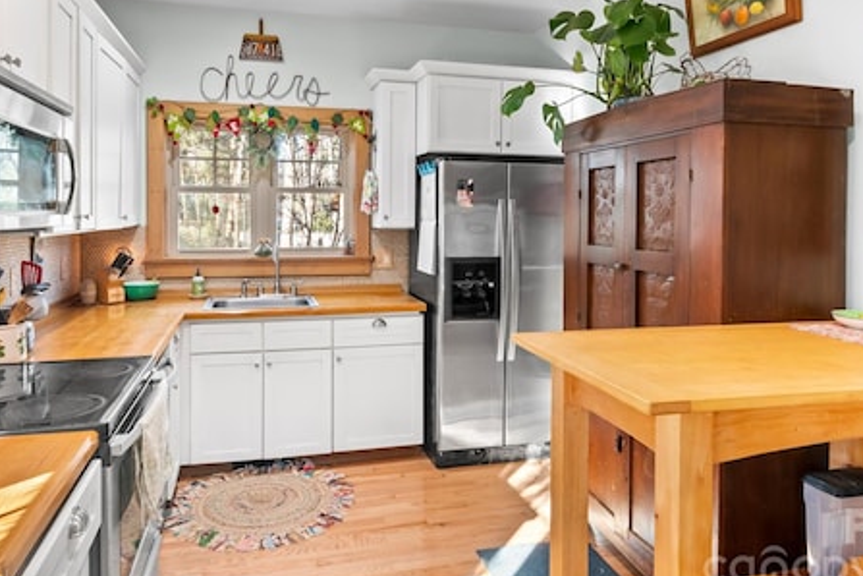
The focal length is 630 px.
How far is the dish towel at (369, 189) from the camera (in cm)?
385.8
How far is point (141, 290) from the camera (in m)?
3.586
